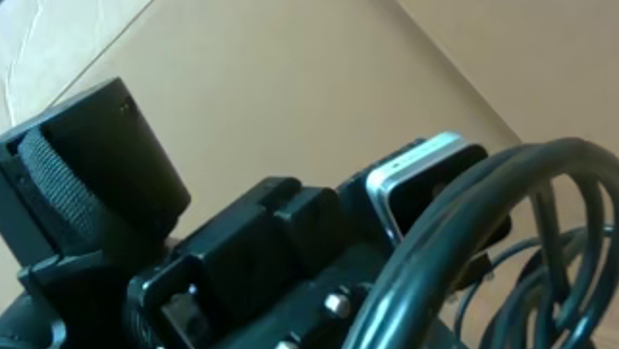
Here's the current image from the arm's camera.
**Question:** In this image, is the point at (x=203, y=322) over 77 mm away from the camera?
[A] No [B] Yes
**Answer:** B

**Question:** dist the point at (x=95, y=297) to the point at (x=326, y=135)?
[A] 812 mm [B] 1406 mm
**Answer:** A

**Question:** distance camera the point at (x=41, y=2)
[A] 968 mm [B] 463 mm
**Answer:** A

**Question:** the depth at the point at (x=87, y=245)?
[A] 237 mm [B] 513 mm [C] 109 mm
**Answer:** A

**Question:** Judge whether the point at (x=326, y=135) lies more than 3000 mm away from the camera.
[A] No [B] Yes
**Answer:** A

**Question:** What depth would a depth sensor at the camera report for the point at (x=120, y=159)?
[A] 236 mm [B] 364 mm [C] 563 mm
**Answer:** A

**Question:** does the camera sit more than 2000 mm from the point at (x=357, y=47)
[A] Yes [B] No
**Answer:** B

